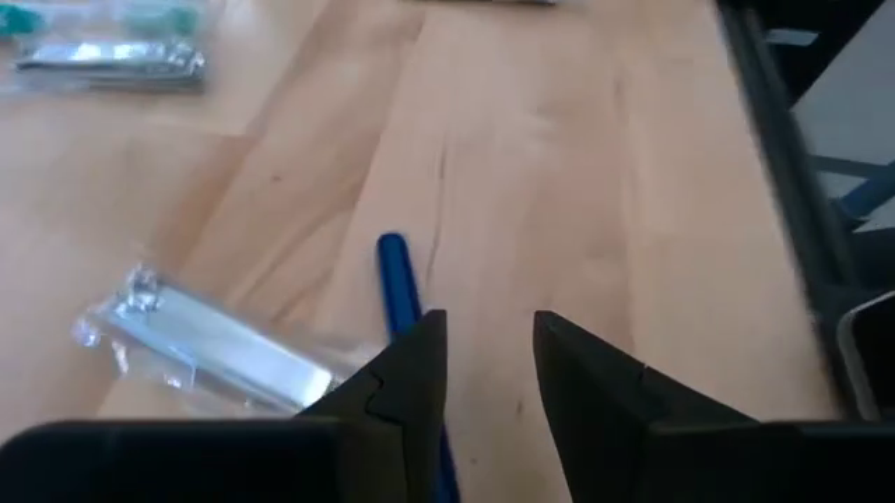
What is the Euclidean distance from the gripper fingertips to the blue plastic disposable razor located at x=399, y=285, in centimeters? 3.5 cm
